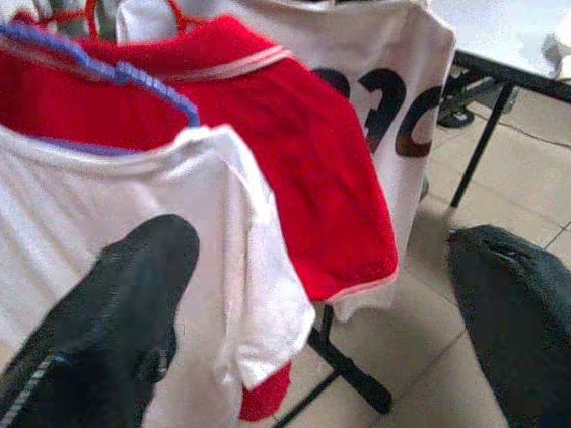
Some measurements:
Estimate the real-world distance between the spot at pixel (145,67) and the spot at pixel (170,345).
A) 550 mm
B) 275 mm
B
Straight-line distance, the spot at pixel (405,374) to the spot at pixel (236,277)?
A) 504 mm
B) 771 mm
B
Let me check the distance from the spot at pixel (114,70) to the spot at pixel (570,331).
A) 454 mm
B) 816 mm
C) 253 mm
C
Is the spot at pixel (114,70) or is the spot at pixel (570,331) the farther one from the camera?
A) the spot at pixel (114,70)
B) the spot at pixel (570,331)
A
